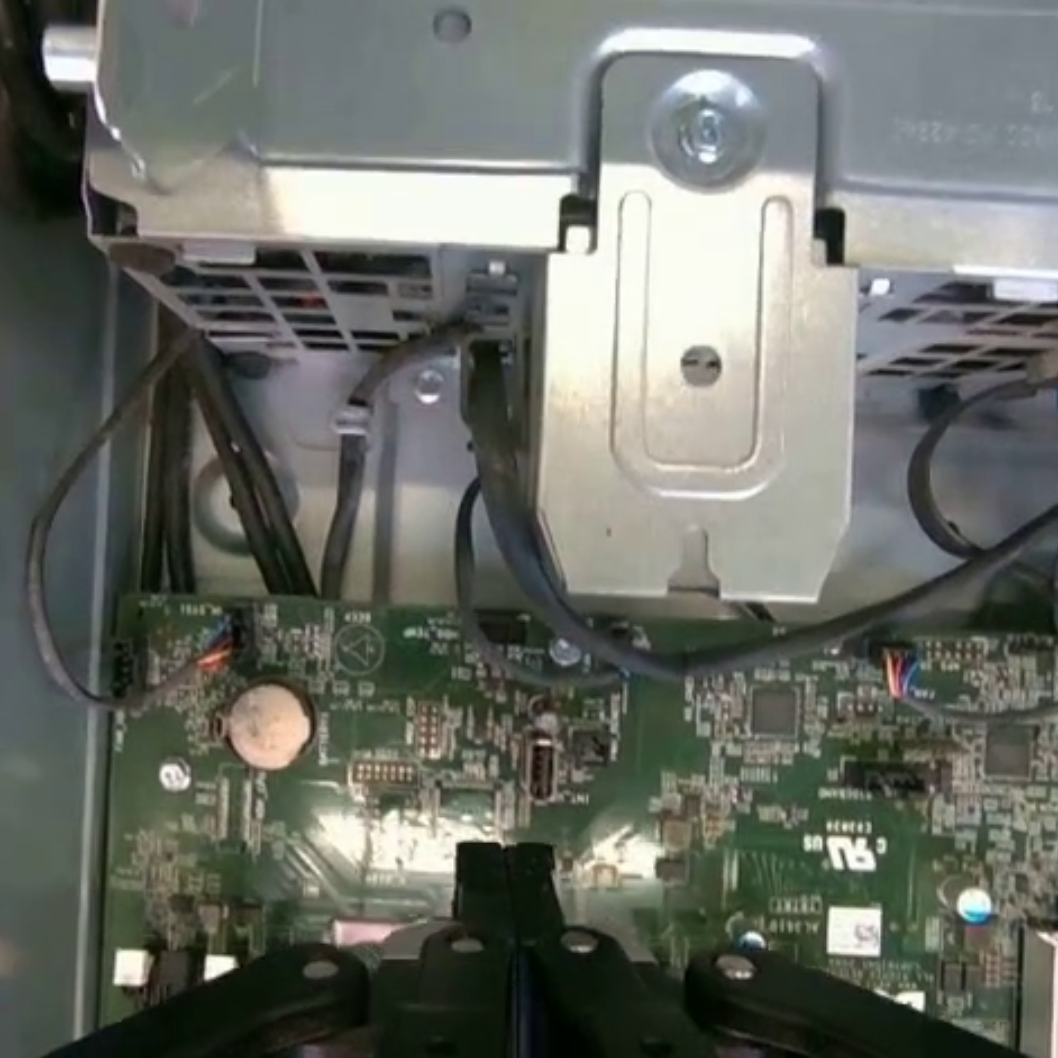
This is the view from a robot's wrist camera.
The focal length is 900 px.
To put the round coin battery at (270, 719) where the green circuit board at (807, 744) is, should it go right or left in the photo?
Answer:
right
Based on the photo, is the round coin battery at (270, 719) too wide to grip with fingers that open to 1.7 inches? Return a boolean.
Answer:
False
